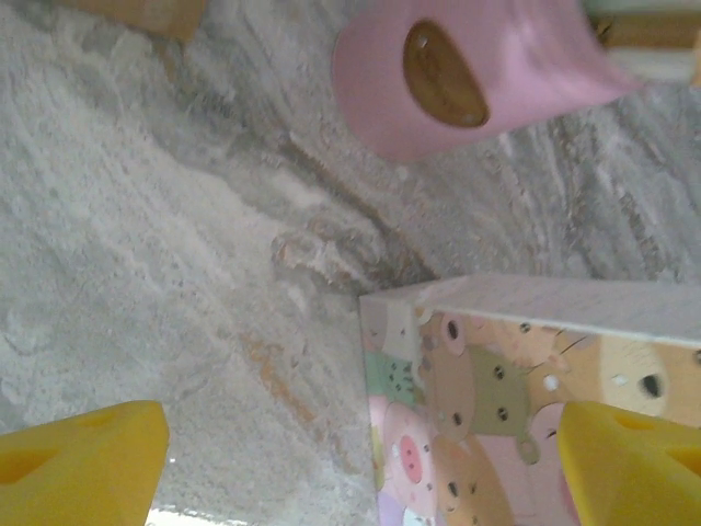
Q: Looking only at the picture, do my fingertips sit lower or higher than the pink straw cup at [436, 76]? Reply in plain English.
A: In the picture, the fingertips appear lower than the pink straw cup at [436, 76].
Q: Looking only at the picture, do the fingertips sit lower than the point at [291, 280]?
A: Yes.
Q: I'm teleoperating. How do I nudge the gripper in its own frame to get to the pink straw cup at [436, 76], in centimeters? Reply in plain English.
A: Approximately 3.6 cm to the right, 6.4 cm up and 15.6 cm forward.
